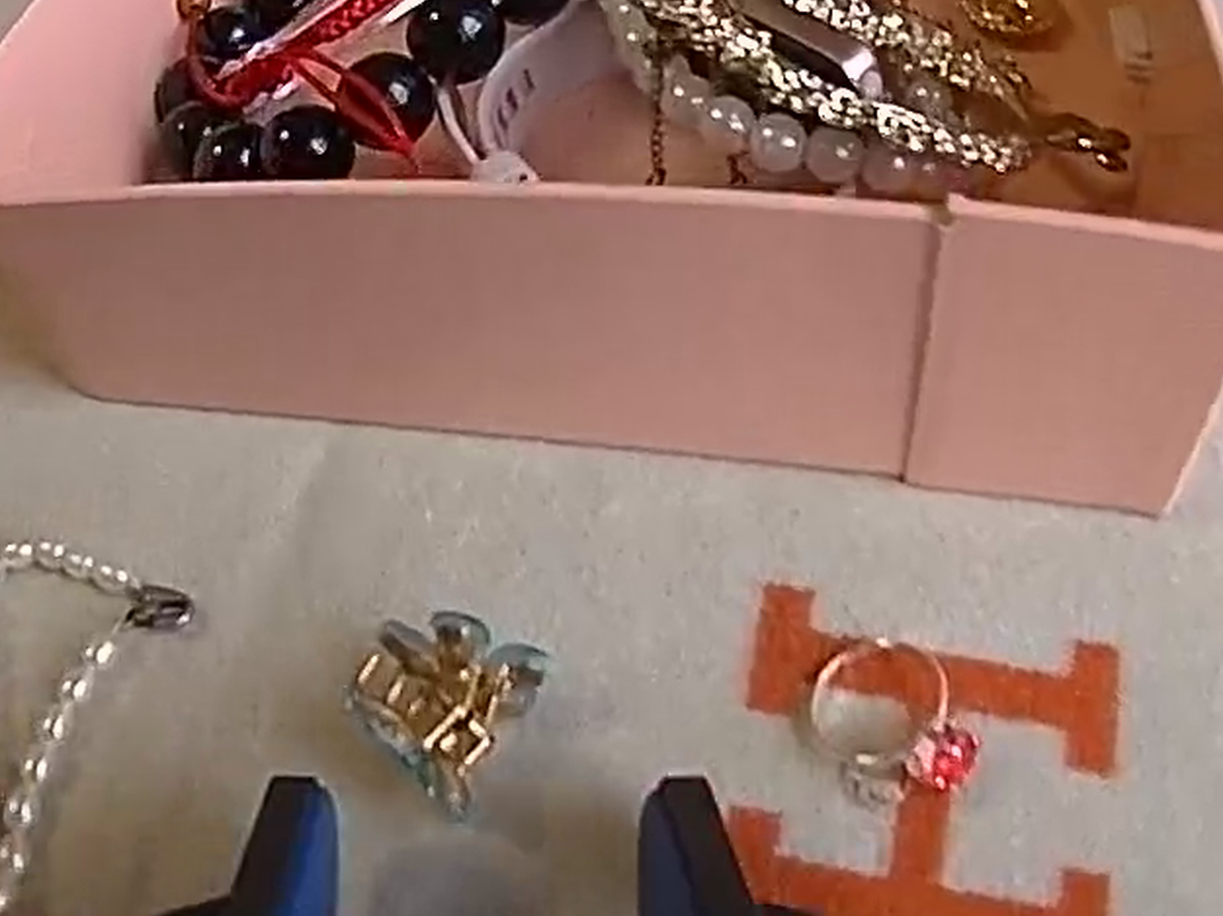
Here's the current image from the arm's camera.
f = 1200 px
<question>For an observer opposite the camera and looking at it, does the blue flower clip appear to the left of the red stone?</question>
<answer>no</answer>
<question>Does the right half of the photo contain less or more of the red stone than the left half?</question>
<answer>more</answer>
